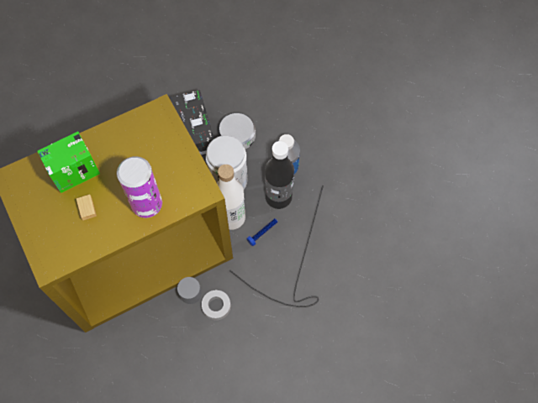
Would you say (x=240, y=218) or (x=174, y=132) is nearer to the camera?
(x=174, y=132)

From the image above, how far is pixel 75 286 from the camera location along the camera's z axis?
1494mm

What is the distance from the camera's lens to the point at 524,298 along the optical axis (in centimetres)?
150.4

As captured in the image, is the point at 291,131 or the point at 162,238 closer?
the point at 162,238

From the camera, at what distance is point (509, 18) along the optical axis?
1.785 metres

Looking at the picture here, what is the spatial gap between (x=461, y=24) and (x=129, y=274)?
100.4cm

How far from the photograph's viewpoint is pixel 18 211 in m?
1.230

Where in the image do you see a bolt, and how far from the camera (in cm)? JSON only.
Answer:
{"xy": [261, 232], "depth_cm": 154.3}

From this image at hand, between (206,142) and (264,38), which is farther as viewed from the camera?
(264,38)

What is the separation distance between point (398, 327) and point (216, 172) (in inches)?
19.39

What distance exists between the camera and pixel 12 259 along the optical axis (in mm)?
1536

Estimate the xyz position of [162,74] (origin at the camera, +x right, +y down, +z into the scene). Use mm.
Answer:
(-254, -304, 1720)

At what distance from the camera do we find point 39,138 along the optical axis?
1.652 meters

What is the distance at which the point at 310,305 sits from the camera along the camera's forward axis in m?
1.494

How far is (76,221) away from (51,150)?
12.6cm

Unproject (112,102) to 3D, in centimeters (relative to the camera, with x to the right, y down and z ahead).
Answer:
(-36.8, -23.4, 169.0)

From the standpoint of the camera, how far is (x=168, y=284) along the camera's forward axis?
4.909 ft

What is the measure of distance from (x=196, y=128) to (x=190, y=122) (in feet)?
0.071
